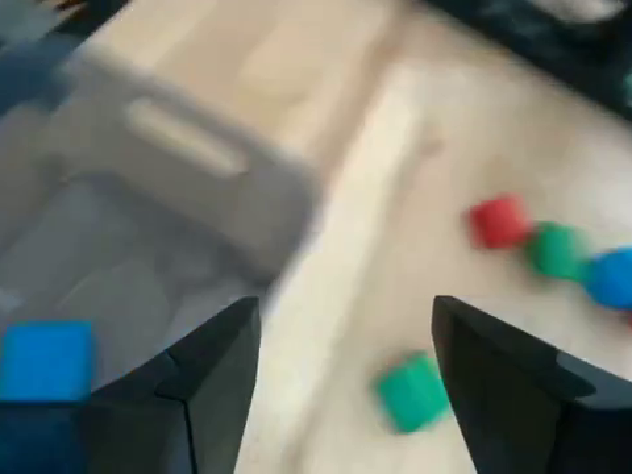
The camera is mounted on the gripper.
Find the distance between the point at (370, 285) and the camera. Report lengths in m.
0.255 meters
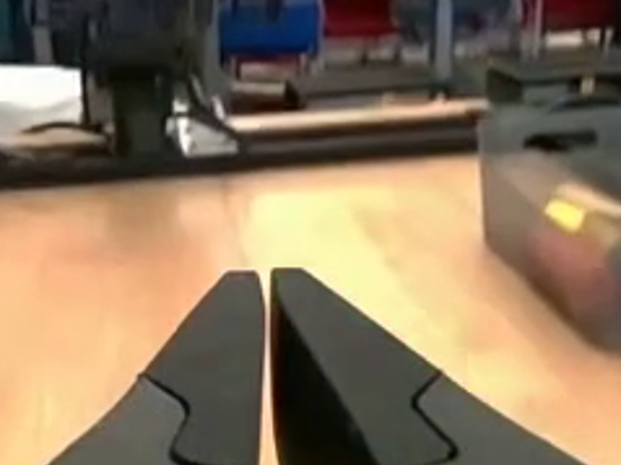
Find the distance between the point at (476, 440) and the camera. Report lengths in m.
0.067 meters
